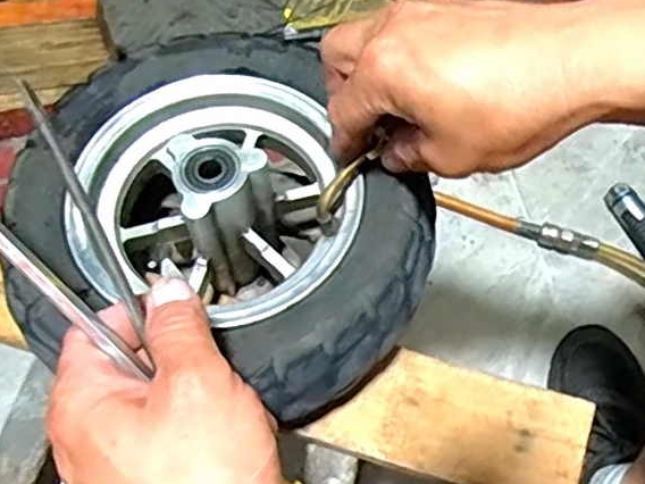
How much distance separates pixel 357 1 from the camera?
1040 mm

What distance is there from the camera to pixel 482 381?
0.43m

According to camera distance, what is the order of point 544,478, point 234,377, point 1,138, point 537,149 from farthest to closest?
point 1,138 > point 544,478 > point 537,149 > point 234,377

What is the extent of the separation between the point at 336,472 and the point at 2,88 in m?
0.70

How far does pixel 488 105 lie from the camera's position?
0.982 ft

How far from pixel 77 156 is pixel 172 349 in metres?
0.18

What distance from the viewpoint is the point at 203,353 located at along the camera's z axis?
27.7 cm

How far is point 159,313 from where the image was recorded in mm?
305

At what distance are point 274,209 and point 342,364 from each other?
0.11m

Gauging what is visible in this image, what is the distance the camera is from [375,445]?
0.42 metres

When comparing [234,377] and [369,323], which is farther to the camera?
[369,323]

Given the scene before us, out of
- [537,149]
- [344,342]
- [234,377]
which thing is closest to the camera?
[234,377]

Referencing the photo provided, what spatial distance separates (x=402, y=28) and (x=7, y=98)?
740mm

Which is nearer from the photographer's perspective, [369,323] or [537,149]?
[537,149]

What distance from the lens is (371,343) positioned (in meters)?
0.38

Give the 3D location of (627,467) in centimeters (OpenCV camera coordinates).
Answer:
(25.6, 18.9, 60.2)

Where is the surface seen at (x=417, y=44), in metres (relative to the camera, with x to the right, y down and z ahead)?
(0.042, -0.087, 0.315)

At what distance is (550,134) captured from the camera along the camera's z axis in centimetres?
30.4

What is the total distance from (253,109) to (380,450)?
21.8cm

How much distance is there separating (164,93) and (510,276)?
51.4 cm

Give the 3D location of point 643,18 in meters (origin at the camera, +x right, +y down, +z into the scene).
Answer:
(0.128, -0.089, 0.279)

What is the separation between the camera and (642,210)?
0.82m

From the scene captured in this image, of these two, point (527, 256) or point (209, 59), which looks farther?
point (527, 256)
